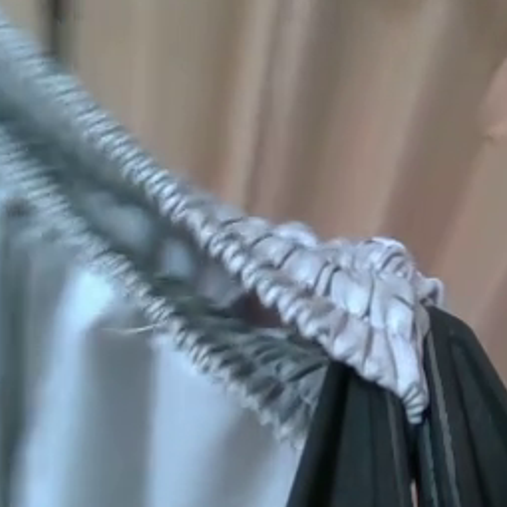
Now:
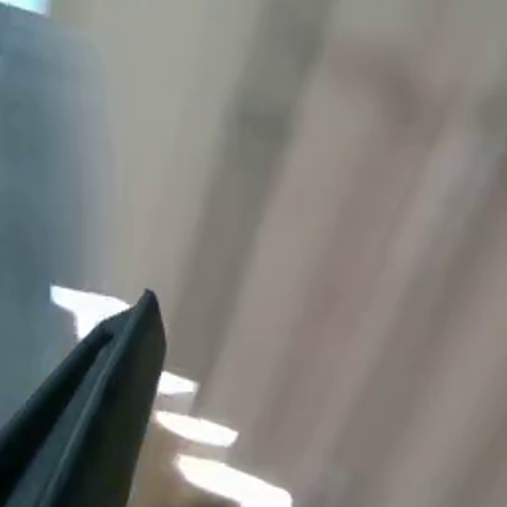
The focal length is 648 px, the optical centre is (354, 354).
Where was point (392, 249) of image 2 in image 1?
[241, 89]
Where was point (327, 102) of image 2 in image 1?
out of view
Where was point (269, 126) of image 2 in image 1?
out of view
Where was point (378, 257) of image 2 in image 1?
[229, 101]
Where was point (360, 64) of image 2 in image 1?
out of view
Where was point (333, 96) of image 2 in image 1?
out of view
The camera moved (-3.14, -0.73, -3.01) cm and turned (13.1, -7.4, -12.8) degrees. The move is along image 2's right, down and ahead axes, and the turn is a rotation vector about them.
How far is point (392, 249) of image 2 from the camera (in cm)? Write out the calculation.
Same point in image 1: (241, 89)
Lens distortion: small
With the camera's turn undone = (241, 89) rotated by (-13.1, 7.4, 12.8) degrees = (371, 243)
Parallax in x = 371 - 392 = -21 px
Pixels from centre = 371 - 354 = 17 px
Depth = (focal length * move right - pixels from centre * move ahead) / parallax = (648 * (-3.14) - 17 * (-3.01)) / (-21) = (-2034.72 - (-51.17)) / (-21) = -1983.55 / (-21) = 94.5 cm
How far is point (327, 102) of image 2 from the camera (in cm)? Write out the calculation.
Same point in image 1: out of view, so can't triangulate
Depth ~ 95.3 cm
